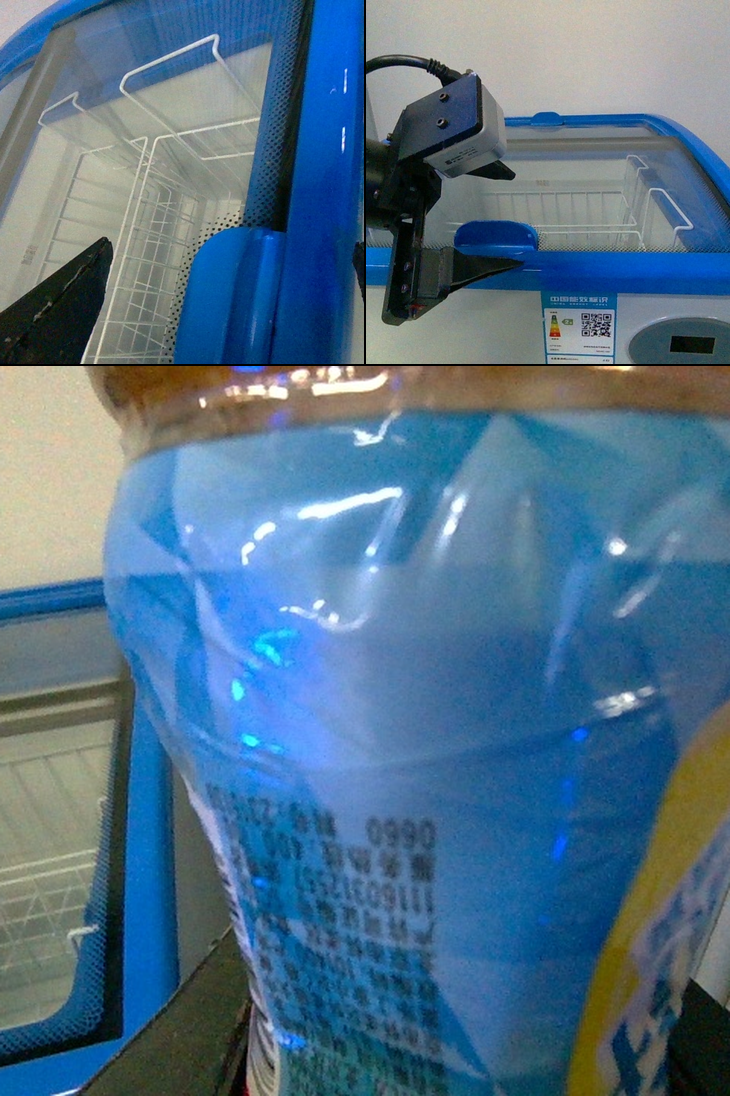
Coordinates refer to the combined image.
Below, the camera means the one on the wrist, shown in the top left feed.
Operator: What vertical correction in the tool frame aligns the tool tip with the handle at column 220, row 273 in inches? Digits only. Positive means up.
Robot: -1.0
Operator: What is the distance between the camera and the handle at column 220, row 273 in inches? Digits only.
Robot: 5.0
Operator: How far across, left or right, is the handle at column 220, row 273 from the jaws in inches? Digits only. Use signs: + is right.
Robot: -0.1
